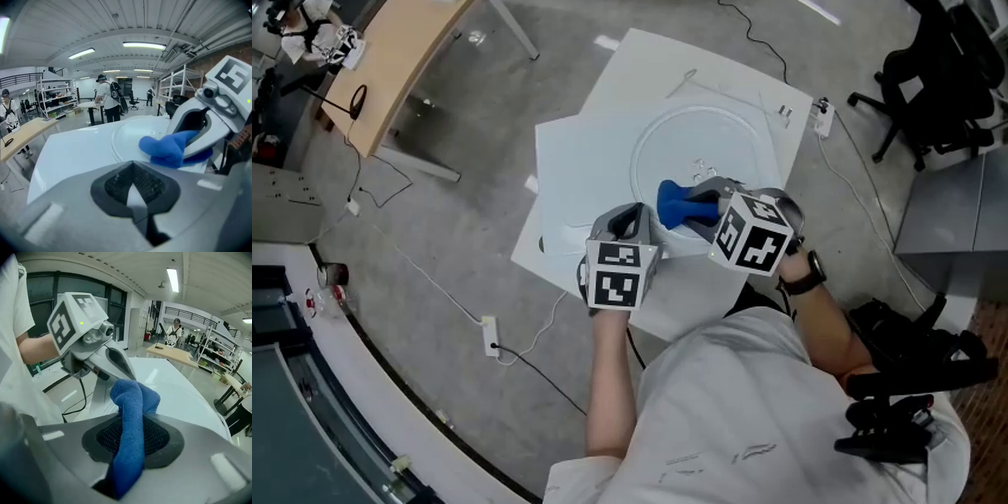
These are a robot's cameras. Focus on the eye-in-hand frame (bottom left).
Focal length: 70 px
(1) Which sits further from the lens, the spot at (152,320) or the cloth @ (131,414)? Reply in plain English.
Solution: Between the cloth @ (131,414) and the spot at (152,320), the object deeper in the scene is the spot at (152,320).
(2) From the camera, how far is the spot at (120,375) (m)? Reply in plain English.
Solution: The distance from the camera to the spot at (120,375) is 0.13 metres.
(3) Work out whether the spot at (151,350) or the spot at (133,415) is the more distant one. Reply in plain English.
Solution: For the spot at (151,350) versus the spot at (133,415), the deeper object is the spot at (151,350).
(4) I'm wondering how far the cloth @ (131,414) is from the spot at (152,320). In m, please. Reply in plain English.
Solution: The segment joining the spot at (152,320) and the cloth @ (131,414) has a length of 5.02 metres.
(5) How far off is the spot at (139,338) from whoever took this picture (m)? Reply in plain English.
Solution: The depth of the spot at (139,338) is 3.14 metres.
(6) What depth would a depth sensor at the camera report for the spot at (185,392) (m)? Reply in plain English.
Solution: The spot at (185,392) sits 0.17 metres from the camera.
(7) Given 0.05 metres, is the spot at (91,348) nearer the camera than that? Answer yes or no.
Solution: No
